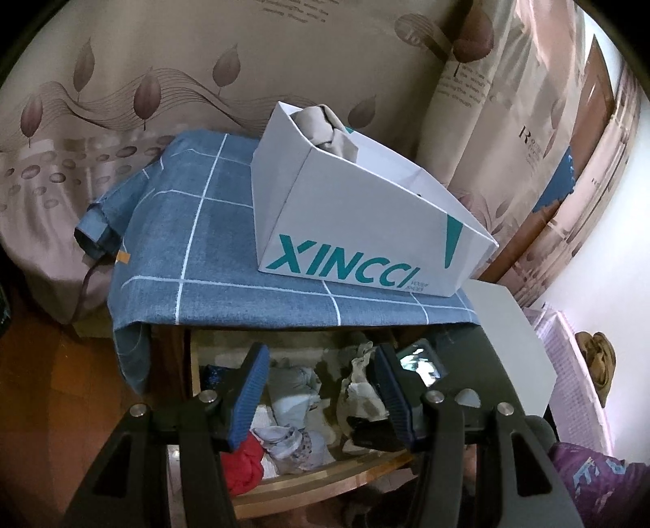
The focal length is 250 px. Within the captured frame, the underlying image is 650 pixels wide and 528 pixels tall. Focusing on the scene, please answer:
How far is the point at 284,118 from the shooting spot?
0.691 feet

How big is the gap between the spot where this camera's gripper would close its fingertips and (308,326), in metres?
0.07

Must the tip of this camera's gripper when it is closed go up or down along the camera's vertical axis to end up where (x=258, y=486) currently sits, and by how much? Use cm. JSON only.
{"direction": "down", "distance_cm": 20.4}

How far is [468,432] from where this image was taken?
2.37 inches

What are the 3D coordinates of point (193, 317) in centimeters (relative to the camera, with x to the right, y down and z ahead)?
(-8.8, 2.6, 15.6)

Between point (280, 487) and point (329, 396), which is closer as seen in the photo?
point (280, 487)

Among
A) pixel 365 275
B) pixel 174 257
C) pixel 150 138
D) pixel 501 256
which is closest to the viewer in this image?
pixel 174 257

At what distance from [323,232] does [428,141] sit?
0.38m

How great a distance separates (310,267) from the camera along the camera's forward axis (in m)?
0.23

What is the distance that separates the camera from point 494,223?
0.61 meters

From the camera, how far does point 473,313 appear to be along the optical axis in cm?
35.3

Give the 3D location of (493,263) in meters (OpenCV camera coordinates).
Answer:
(1.156, -0.110, 1.378)

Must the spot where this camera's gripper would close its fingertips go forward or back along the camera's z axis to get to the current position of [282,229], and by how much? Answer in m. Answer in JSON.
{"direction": "forward", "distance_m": 0.057}

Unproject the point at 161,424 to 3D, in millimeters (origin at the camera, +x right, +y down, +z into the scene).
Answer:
(-55, 49, 62)

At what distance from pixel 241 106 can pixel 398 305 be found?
18.69 inches

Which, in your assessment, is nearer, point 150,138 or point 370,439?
point 370,439

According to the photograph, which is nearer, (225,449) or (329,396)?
(225,449)

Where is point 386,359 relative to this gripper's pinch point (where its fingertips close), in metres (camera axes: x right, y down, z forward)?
(0.029, 0.000, -0.029)

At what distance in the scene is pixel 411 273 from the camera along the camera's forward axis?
0.27 meters

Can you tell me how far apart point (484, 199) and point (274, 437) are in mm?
703

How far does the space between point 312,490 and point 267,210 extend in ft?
0.91

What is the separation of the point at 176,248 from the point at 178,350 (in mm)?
151

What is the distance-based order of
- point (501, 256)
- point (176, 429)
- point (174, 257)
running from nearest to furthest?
1. point (176, 429)
2. point (174, 257)
3. point (501, 256)

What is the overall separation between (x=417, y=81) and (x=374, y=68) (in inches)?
3.89

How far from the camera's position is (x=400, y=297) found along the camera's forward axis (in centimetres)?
28.3

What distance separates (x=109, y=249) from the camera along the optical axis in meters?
0.35

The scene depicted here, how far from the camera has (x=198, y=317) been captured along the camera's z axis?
15.8cm
